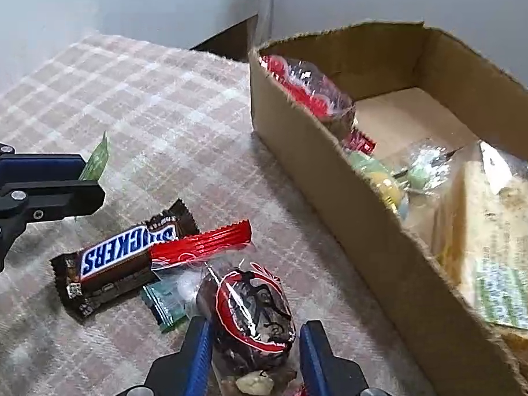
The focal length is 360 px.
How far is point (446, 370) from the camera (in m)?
0.125
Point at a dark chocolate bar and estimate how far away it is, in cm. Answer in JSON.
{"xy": [90, 276], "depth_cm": 16.2}
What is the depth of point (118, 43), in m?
0.337
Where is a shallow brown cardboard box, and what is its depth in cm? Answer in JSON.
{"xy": [417, 83], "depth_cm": 26.2}
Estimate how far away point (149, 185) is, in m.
0.216
